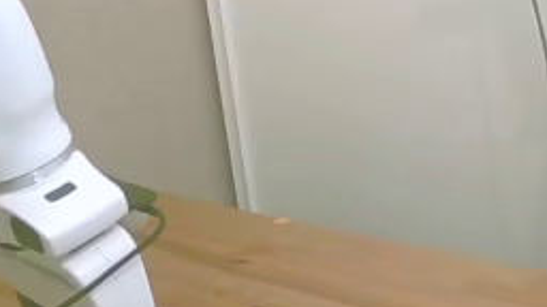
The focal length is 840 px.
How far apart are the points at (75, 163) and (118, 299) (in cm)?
10.2
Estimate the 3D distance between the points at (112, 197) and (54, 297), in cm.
10.6
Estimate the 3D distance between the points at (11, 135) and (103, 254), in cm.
10.0
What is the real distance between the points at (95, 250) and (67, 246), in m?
0.021
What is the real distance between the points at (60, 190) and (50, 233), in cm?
3.8
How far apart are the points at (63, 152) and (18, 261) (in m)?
0.110
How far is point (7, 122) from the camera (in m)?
0.553
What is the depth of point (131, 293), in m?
0.570
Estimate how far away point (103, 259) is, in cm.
55.8
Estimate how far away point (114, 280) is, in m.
0.561
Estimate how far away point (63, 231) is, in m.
0.543
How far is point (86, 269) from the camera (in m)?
0.550
